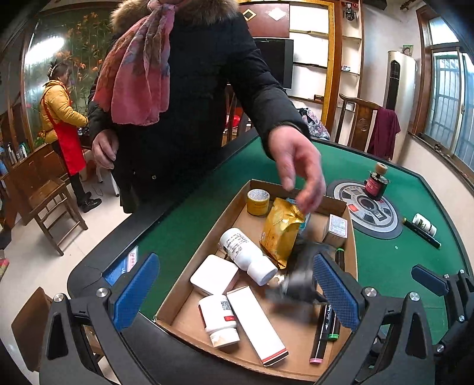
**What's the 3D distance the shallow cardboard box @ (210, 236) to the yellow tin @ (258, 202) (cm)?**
10.6 cm

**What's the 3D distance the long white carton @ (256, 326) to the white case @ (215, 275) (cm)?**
7.9 cm

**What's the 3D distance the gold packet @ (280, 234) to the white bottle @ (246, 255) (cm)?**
4.9 cm

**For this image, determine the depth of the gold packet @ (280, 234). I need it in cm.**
21.9 cm

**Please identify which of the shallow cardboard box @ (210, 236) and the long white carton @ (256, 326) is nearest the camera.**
the long white carton

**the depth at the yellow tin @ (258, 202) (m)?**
0.308 m

